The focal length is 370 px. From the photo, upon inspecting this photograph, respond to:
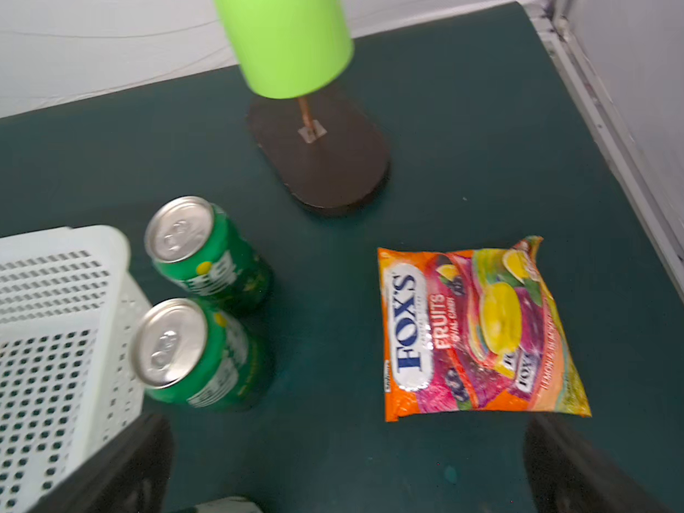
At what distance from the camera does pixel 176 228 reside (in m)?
0.294

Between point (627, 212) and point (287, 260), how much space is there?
0.344m

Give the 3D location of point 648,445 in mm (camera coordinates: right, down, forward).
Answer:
(230, 131, 291)

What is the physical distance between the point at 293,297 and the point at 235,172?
0.182m

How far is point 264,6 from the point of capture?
0.216 m

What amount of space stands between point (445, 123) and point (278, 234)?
238 millimetres

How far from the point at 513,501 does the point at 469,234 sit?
0.211m

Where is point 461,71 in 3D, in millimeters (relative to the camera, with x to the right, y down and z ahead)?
(158, -230, 477)

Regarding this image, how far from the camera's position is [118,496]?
0.080 meters

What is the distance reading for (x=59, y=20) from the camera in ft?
1.635

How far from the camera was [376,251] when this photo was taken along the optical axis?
1.271 feet

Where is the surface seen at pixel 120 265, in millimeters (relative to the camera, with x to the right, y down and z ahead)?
(-181, 6, 301)

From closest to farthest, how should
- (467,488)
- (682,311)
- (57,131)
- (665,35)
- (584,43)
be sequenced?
(467,488), (682,311), (665,35), (584,43), (57,131)

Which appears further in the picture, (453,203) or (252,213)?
(252,213)

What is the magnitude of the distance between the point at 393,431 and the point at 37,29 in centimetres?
68.1

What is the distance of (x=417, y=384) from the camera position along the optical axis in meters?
0.307

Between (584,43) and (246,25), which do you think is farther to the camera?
(584,43)

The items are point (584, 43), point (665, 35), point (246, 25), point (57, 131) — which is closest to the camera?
point (246, 25)

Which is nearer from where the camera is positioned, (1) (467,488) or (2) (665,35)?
(1) (467,488)

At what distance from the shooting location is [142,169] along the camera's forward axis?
49.1 centimetres

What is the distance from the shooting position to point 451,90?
1.529 ft

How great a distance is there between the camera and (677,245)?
363 mm

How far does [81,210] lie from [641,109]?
0.682 m
